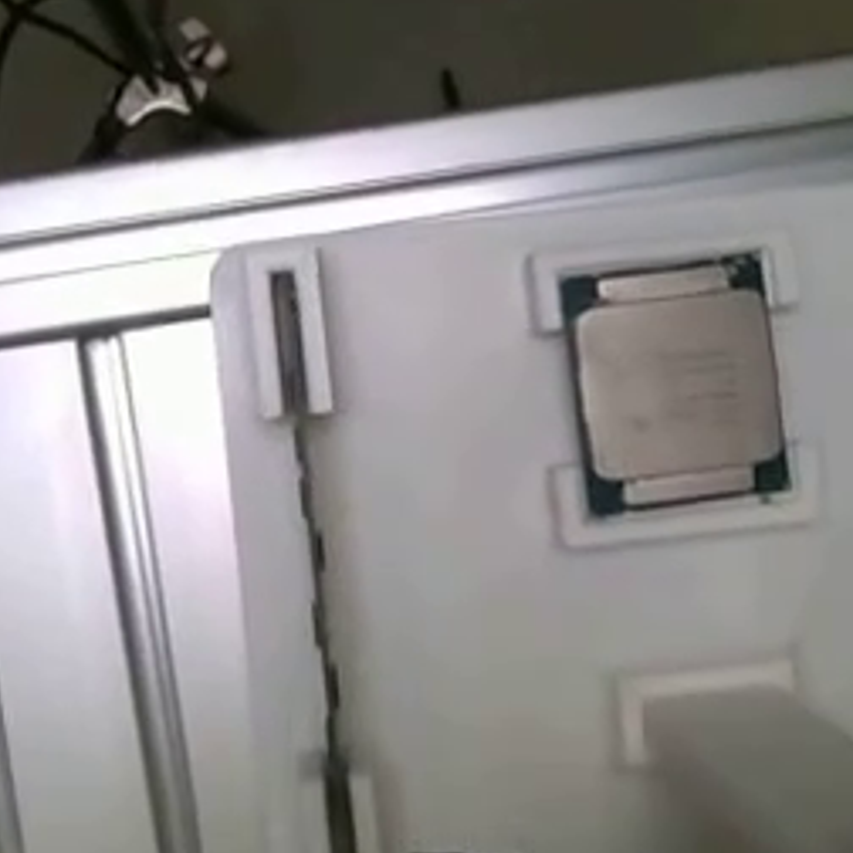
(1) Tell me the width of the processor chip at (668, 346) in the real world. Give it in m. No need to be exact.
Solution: 0.04 m
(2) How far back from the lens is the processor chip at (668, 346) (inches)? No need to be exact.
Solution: 11 in
